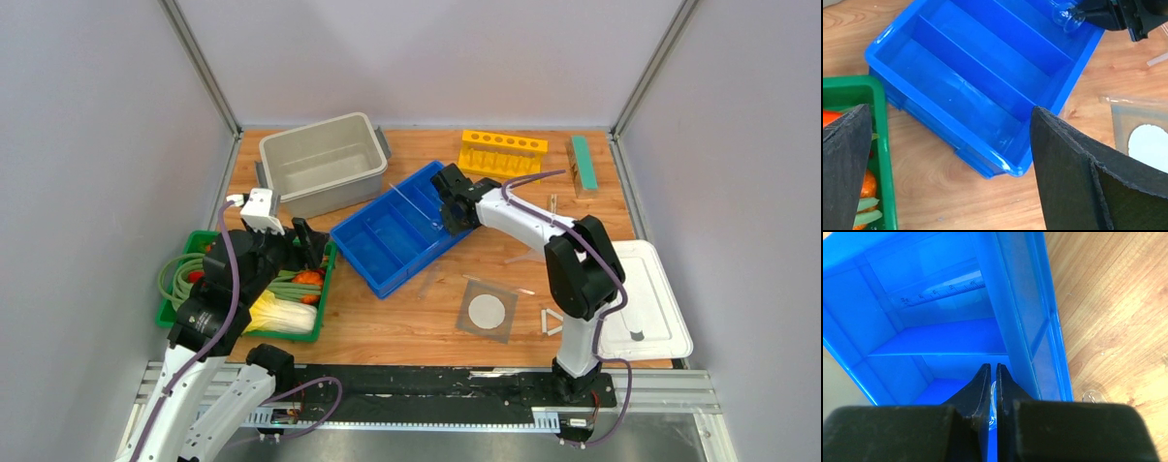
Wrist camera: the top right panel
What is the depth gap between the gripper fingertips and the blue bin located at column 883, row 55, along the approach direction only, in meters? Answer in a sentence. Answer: Only counting the approach direction, the blue bin located at column 883, row 55 is forward of the fingertip plane by 0.171 m.
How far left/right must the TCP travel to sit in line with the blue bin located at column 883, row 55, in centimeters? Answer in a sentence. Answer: The side-to-side move that centers the gripper on the blue bin located at column 883, row 55 is 7.5 cm to the left.
